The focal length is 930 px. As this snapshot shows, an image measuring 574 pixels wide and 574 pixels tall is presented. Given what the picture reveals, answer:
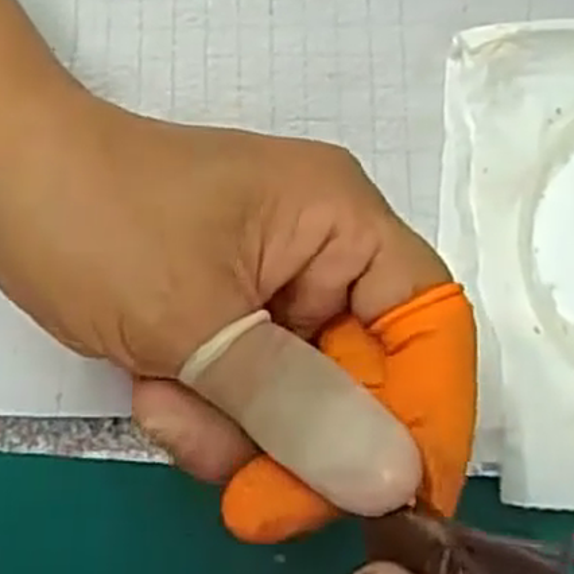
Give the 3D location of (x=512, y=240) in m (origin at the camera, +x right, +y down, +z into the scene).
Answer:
(0.065, -0.014, 0.271)

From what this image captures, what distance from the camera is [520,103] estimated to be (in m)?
0.27

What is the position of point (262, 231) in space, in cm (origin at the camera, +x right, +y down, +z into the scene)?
(-0.5, -1.2, 19.0)

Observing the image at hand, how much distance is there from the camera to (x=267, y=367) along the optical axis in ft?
0.59

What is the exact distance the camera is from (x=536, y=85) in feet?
0.89

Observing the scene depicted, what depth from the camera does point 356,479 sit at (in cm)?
17.7

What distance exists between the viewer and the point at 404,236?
19.8 cm

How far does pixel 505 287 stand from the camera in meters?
0.27

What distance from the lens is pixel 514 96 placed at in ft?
0.90

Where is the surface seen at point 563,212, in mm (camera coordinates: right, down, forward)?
(81, -22, 273)

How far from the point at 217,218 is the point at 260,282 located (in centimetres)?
1.6

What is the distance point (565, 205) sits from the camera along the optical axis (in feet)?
0.90

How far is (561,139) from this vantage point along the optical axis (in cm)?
27.4
